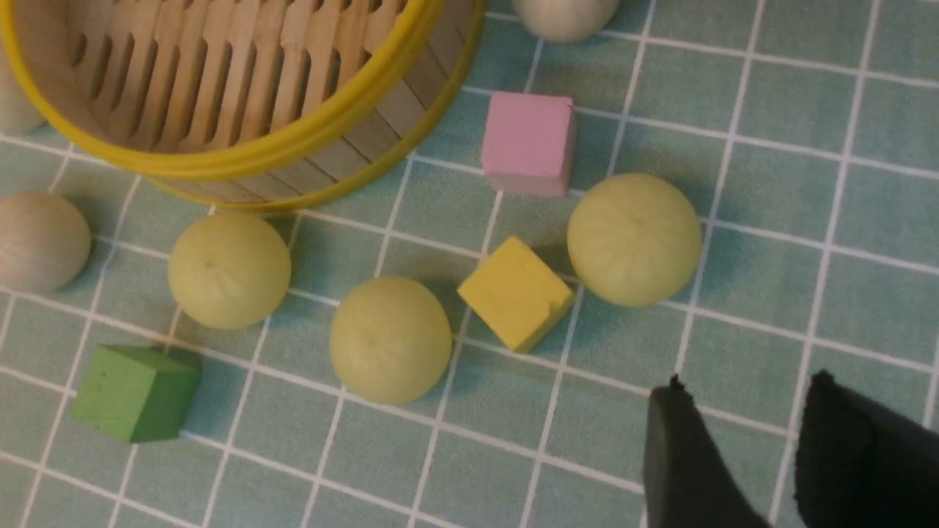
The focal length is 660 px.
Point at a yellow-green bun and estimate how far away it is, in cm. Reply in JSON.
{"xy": [634, 240], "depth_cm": 26.2}
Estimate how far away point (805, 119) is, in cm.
29.4
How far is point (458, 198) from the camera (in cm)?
31.9
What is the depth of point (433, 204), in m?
0.321
